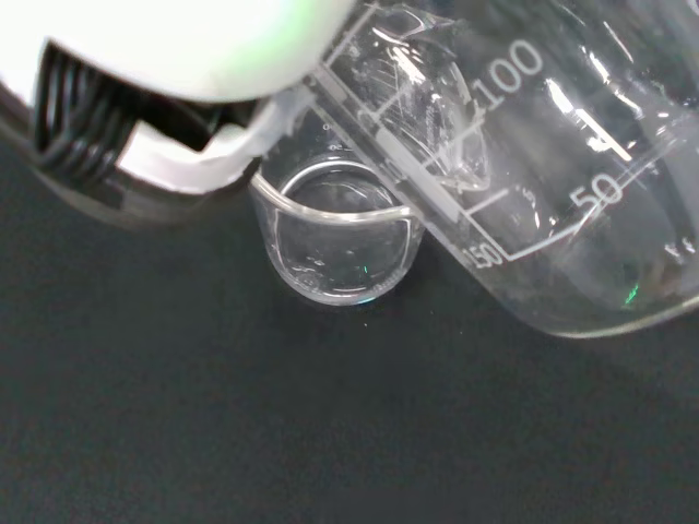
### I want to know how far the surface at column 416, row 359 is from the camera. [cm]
26.9 cm

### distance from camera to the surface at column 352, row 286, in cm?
27.4 cm

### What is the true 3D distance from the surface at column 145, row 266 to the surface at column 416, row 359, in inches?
4.6 in

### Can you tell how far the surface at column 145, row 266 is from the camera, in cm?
27.7 cm

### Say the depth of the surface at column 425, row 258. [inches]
11.1 in

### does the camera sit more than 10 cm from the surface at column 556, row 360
Yes

